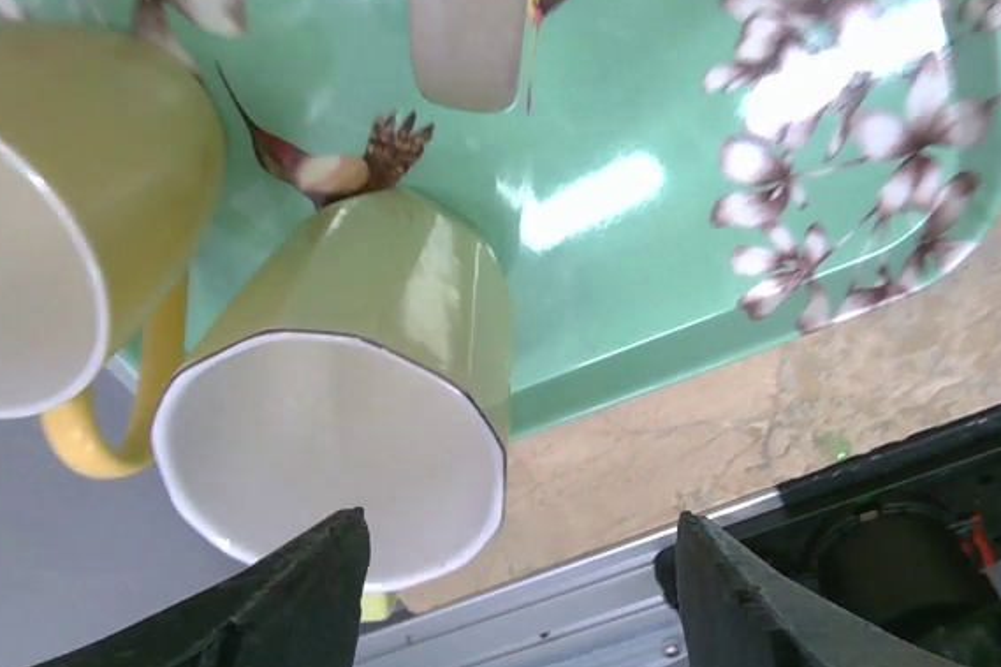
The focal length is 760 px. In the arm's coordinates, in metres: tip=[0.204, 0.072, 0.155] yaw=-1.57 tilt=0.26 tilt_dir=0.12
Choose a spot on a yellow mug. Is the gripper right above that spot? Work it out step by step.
Yellow mug: pixel (14, 143)
Where the gripper would land: (550, 248)
Error right in the image ≈ -0.101 m
Error up in the image ≈ 0.063 m
Image right, in the arm's axes = (cos(yaw), sin(yaw)) = (cos(-1.57), sin(-1.57)) = (0.001, -1.000)
Image up, in the arm's axes = (-sin(yaw), cos(yaw)) = (1.000, 0.001)
Move = error right * image right + error up * image up = -0.101 * (0.001, -1.000) + 0.063 * (1.000, 0.001) = (0.063, 0.101) m
Target = tip + move = (0.204, 0.072) + (0.063, 0.101) = (0.267, 0.173) m
Distance to move = sqrt(0.063^2 + 0.101^2) = 0.119 m
Lined up (within 0.02 m)? 0.119 >= 0.02, so no
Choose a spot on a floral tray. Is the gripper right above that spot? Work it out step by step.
Floral tray: pixel (745, 178)
Where the gripper would land: (550, 248)
Error right in the image ≈ 0.065 m
Error up in the image ≈ 0.026 m
Image right, in the arm's axes = (cos(yaw), sin(yaw)) = (cos(-1.57), sin(-1.57)) = (0.001, -1.000)
Image up, in the arm's axes = (-sin(yaw), cos(yaw)) = (1.000, 0.001)
Move = error right * image right + error up * image up = 0.065 * (0.001, -1.000) + 0.026 * (1.000, 0.001) = (0.026, -0.065) m
Target = tip + move = (0.204, 0.072) + (0.026, -0.065) = (0.230, 0.007) m
Distance to move = sqrt(0.026^2 + (-0.065)^2) = 0.070 m
Lined up (within 0.02 m)? 0.070 >= 0.02, so no
